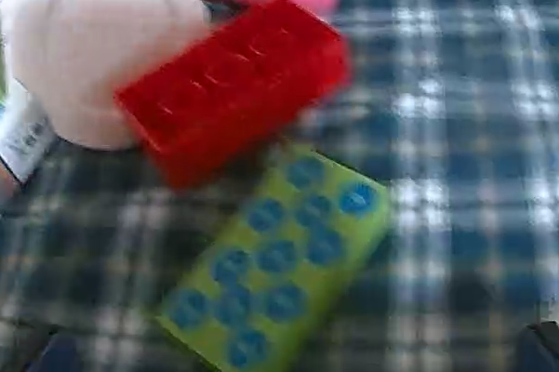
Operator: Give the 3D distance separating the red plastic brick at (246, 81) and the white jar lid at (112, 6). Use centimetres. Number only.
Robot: 4.7
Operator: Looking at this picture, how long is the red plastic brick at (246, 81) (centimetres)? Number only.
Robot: 6.4
